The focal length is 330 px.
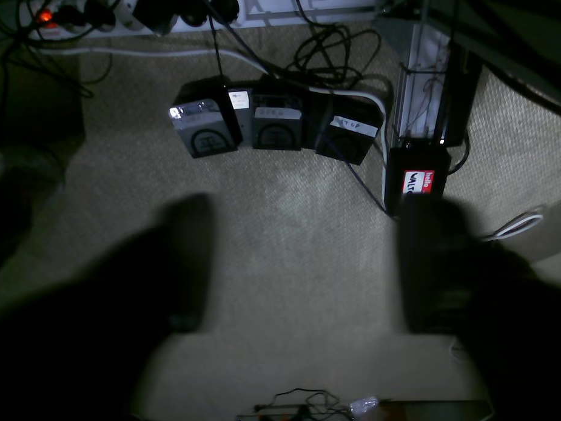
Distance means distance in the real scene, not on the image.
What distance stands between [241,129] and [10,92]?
1.157 ft

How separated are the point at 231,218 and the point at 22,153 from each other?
35.9 cm

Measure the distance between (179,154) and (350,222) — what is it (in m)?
0.331

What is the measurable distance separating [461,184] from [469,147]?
0.070m

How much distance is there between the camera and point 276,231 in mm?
671

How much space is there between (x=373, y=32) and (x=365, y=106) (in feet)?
0.319

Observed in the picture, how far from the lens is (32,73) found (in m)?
0.516

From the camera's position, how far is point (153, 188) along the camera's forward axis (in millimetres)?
624

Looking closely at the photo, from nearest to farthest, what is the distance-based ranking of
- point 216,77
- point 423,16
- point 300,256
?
point 423,16 < point 216,77 < point 300,256

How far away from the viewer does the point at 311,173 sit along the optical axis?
1.886 ft

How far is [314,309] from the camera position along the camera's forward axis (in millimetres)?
810

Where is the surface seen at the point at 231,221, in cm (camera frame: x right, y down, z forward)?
(-9.6, 2.3, 66.6)

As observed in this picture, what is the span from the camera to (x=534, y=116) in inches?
18.71

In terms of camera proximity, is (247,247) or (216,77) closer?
(216,77)

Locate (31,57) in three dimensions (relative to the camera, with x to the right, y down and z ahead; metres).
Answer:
(-0.352, -0.217, 0.501)

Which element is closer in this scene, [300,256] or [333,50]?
[333,50]

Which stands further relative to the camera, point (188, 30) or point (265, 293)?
point (265, 293)

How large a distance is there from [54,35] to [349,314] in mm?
751

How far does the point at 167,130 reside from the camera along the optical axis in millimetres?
550

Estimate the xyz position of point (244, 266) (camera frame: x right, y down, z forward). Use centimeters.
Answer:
(-8.0, 12.5, 75.0)

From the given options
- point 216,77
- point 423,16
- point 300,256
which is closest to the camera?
point 423,16

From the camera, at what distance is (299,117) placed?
497mm

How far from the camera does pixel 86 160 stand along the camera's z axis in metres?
0.604
